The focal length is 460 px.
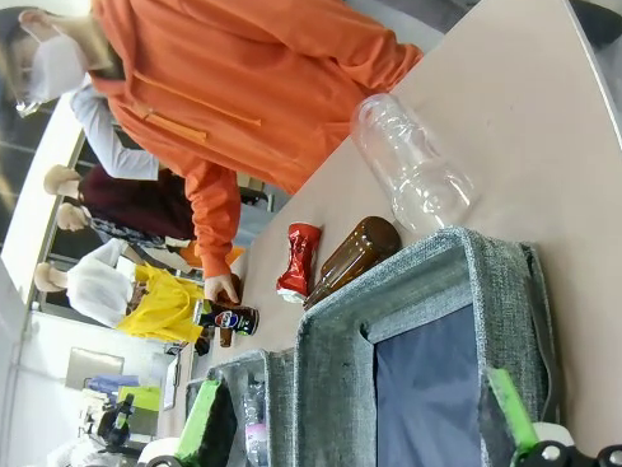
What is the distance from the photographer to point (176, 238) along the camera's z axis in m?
2.41

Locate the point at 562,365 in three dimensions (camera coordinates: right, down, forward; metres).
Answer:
(0.182, 0.094, 0.289)

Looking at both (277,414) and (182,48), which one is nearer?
(277,414)

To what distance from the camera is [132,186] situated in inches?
82.05

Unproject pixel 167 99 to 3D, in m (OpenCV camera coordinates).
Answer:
(-0.261, -0.243, 0.787)

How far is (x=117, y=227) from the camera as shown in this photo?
7.427 ft

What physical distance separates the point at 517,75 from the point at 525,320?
251 mm

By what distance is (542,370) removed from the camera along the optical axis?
0.919ft

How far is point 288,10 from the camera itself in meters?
0.68

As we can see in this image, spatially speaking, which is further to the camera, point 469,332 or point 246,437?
point 246,437

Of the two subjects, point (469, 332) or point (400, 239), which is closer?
point (469, 332)

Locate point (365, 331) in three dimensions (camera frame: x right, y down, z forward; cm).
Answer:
(6.3, 11.3, 52.2)

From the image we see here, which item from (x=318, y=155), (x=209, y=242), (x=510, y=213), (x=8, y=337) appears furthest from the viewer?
(x=8, y=337)

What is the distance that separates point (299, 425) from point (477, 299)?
28.5 centimetres

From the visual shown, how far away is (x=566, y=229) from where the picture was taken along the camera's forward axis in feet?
1.04

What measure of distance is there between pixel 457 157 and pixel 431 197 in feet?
0.18

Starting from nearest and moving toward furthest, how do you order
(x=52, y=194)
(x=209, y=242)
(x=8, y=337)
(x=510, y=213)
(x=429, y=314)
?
(x=510, y=213)
(x=429, y=314)
(x=209, y=242)
(x=52, y=194)
(x=8, y=337)

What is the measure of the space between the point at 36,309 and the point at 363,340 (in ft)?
21.60

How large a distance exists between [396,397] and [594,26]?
51.98 inches

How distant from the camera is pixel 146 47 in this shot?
72.5cm

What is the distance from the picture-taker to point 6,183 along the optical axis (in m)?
4.97

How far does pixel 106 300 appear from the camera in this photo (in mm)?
2385

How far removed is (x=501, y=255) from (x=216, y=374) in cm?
62.8
